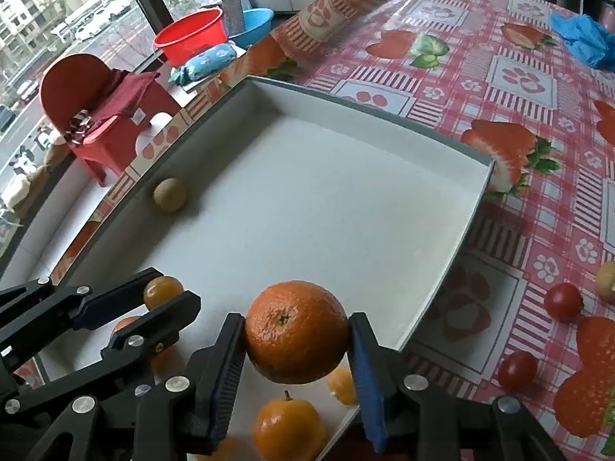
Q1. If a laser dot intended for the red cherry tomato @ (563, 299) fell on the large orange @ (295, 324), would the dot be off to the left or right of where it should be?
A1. left

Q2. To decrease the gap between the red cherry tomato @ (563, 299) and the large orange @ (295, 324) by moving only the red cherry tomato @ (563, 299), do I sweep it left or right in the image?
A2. left

